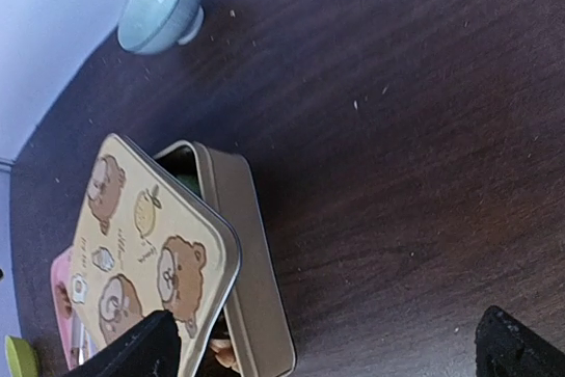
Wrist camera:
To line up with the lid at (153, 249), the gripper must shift left.
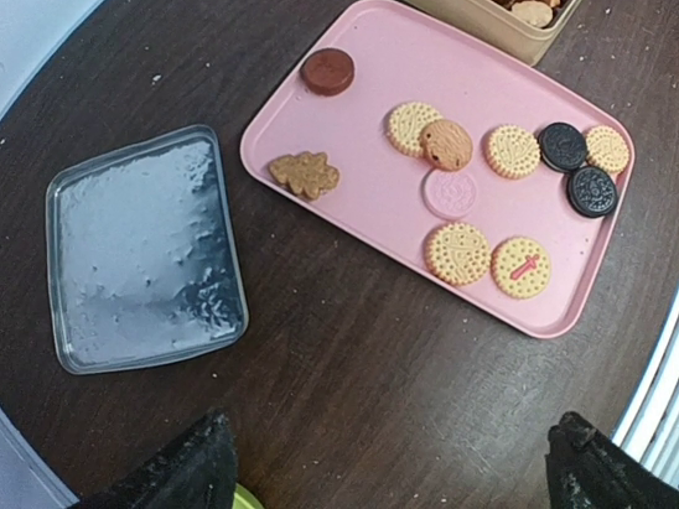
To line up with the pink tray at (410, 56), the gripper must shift right.
